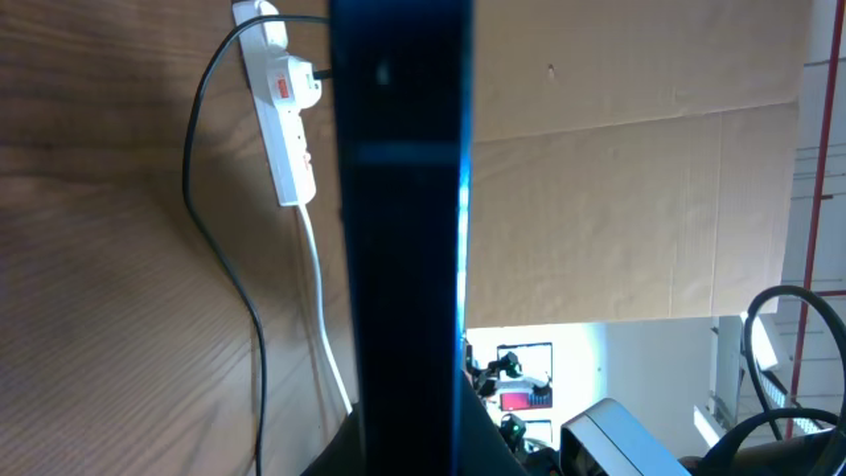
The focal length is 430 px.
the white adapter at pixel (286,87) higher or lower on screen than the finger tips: higher
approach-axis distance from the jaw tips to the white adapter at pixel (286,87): 371 millimeters
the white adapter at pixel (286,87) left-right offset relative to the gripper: 138 millimeters to the left
